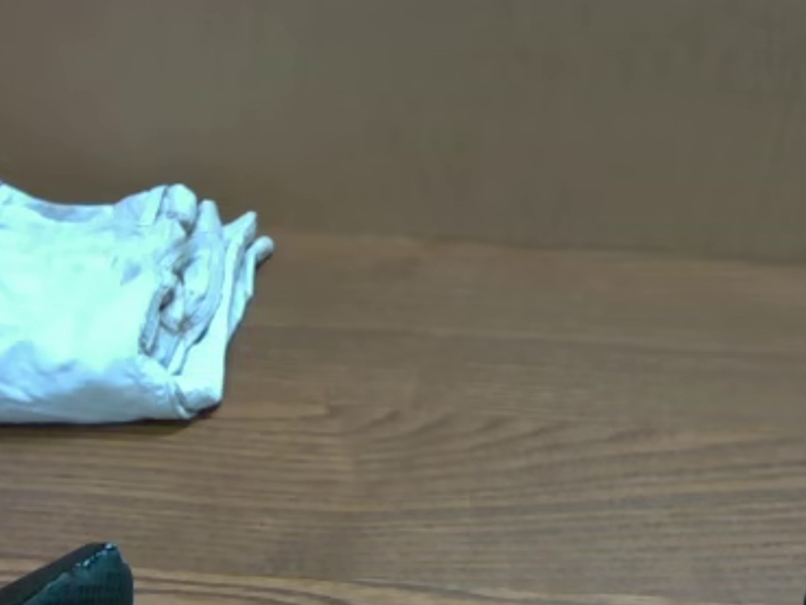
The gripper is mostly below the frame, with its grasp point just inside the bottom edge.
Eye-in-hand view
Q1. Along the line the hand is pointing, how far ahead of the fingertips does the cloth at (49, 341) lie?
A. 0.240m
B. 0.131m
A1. A.

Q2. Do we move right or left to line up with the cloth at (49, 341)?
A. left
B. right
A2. A.

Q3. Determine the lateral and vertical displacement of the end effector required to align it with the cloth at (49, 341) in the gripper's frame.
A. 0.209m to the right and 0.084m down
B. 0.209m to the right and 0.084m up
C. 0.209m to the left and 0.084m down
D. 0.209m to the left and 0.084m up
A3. C.

